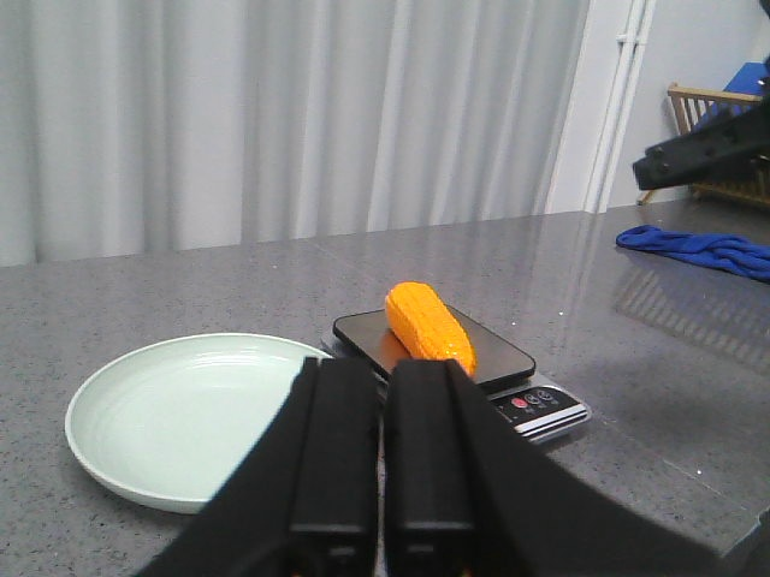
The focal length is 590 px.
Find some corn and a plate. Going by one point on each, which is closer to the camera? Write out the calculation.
Corn: at (421, 319), depth ≈ 47.0 cm
Plate: at (164, 421), depth ≈ 41.4 cm
Compare the depths: 41.4 < 47.0
Closer: plate
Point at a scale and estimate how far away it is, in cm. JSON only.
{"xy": [542, 409], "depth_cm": 44.5}
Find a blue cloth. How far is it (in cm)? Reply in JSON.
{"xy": [730, 253], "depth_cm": 94.4}
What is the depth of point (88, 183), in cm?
67.6
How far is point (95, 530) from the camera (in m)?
0.324
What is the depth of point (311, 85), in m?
0.760
